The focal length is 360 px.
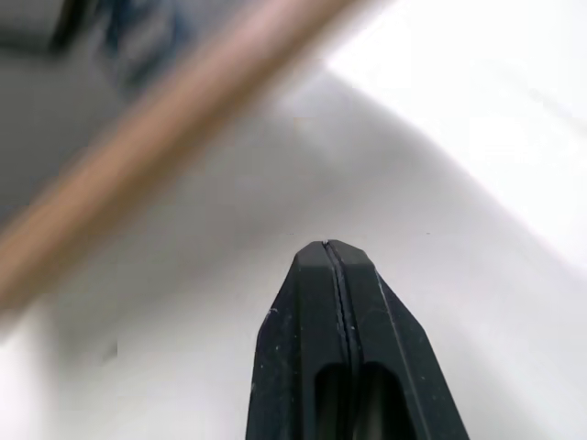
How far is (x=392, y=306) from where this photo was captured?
2.67 inches

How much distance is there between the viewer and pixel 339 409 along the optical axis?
0.205ft

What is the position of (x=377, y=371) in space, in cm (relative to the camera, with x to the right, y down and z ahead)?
(1.5, 2.5, 5.9)

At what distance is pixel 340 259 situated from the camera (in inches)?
3.06

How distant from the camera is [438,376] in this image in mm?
60

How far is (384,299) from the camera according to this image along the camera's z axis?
0.224 feet

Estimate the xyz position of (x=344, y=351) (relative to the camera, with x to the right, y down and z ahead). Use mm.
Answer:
(9, 22, 60)

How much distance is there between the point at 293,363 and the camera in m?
0.059

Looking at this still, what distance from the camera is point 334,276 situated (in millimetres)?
73

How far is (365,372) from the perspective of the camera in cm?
5.9

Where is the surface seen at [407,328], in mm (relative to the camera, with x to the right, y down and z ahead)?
(22, 20, 65)

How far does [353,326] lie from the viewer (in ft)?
0.209
